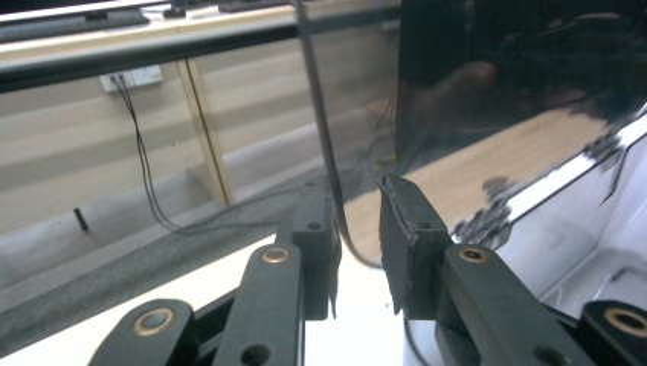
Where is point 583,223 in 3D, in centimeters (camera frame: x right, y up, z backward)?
(15.5, -2.4, -19.7)

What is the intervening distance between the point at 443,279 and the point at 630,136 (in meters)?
0.19

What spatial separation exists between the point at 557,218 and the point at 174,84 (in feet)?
3.86

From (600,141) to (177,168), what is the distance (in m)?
1.27

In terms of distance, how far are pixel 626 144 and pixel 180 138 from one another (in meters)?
1.23

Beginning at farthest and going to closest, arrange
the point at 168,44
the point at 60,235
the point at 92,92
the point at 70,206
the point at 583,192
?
the point at 60,235 > the point at 70,206 > the point at 92,92 > the point at 168,44 > the point at 583,192

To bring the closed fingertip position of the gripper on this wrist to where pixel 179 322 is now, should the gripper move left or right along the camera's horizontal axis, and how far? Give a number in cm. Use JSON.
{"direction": "left", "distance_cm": 3.4}

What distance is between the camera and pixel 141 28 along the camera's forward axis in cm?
104.3

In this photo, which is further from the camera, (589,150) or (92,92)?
(92,92)

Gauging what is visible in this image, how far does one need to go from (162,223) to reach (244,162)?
0.52m

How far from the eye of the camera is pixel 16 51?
2.797ft

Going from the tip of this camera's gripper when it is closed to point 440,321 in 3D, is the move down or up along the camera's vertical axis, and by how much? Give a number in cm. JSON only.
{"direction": "down", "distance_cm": 2.5}

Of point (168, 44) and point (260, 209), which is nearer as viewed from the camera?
point (168, 44)

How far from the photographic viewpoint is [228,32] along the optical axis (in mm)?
815

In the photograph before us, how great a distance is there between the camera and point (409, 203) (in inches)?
3.45

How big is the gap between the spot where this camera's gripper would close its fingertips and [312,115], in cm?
142.2

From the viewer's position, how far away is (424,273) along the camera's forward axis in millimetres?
78

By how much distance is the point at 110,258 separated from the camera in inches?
48.98

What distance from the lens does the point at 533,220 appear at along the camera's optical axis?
15.0cm

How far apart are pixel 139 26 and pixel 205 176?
594mm

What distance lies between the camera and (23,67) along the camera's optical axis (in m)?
0.63

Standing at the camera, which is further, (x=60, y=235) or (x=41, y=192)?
(x=60, y=235)

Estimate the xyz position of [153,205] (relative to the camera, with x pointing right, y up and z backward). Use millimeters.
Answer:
(-743, -93, -1436)

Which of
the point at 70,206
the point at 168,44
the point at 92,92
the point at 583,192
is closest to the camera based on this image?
the point at 583,192

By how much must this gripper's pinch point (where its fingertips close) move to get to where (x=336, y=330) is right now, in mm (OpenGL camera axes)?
(-2, -83, -91)

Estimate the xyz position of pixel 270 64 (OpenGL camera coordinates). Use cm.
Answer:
(-20.7, 46.1, -128.2)

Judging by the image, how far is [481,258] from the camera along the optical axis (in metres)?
0.07
